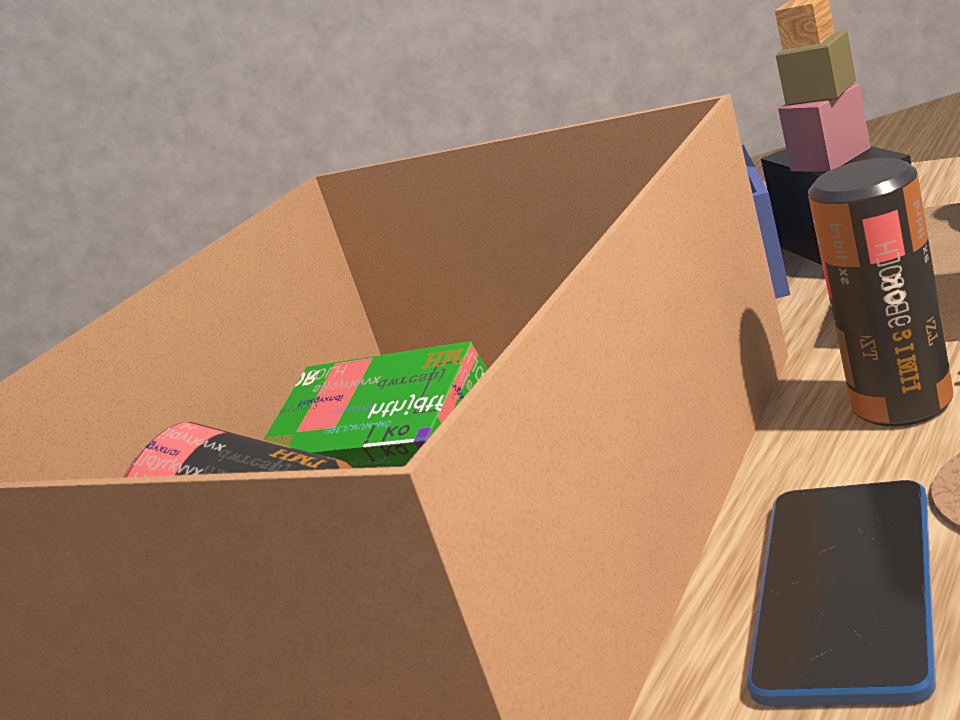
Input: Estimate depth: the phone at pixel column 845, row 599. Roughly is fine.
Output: 495mm.
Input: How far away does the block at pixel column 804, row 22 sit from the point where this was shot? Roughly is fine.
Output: 778mm.
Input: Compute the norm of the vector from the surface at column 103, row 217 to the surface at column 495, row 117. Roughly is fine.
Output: 1192mm.
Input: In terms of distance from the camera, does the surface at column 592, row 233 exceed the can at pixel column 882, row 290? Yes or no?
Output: Yes.
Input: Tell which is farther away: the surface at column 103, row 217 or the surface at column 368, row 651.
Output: The surface at column 103, row 217.
